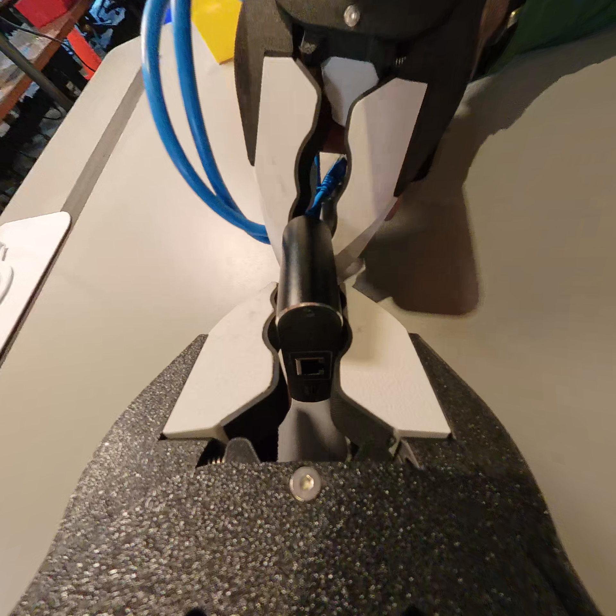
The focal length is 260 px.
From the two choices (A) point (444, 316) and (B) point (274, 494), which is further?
(A) point (444, 316)

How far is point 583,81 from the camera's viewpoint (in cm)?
17.8

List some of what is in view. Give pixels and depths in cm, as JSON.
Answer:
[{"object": "yellow box", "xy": [216, 26], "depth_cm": 32.1}, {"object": "black cylindrical coupler", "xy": [306, 266], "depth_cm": 9.0}]

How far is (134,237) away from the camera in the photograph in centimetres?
26.6

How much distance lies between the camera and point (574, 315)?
0.129 meters

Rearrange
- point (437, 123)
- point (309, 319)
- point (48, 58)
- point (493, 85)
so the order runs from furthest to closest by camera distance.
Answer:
1. point (48, 58)
2. point (493, 85)
3. point (437, 123)
4. point (309, 319)

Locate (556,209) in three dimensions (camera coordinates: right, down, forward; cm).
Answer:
(14.6, -5.8, 15.2)

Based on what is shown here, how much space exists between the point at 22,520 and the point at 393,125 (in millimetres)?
328

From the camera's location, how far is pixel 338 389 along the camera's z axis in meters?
0.073

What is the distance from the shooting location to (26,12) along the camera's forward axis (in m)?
1.472

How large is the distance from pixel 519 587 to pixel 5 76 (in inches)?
93.81

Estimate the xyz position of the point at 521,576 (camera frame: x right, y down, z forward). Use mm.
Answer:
(33, 41, 39)

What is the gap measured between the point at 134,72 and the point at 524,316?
26.22 inches

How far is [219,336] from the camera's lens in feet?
0.301

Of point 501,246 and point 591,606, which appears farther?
point 501,246

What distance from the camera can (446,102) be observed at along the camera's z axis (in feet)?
0.327

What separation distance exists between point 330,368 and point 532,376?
105mm

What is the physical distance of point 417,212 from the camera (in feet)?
0.587
